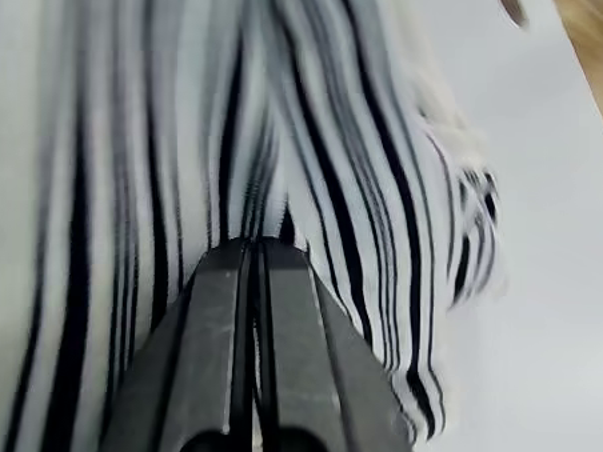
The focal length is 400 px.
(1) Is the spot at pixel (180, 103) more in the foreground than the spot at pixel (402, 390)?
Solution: Yes.
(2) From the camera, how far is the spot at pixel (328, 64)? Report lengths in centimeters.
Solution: The depth is 11.3 centimetres.
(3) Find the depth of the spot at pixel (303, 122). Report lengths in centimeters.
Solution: Roughly 11.0 centimetres.
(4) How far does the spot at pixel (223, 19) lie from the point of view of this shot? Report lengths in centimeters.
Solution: 9.8 centimetres or so.
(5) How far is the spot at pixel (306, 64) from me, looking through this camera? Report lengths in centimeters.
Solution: Somewhere near 11.0 centimetres.
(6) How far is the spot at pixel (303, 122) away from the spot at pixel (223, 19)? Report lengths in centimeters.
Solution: approx 3.2 centimetres
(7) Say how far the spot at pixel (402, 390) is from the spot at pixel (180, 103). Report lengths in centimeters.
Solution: ~10.0 centimetres
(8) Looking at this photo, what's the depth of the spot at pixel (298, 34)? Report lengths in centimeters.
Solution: 10.9 centimetres.
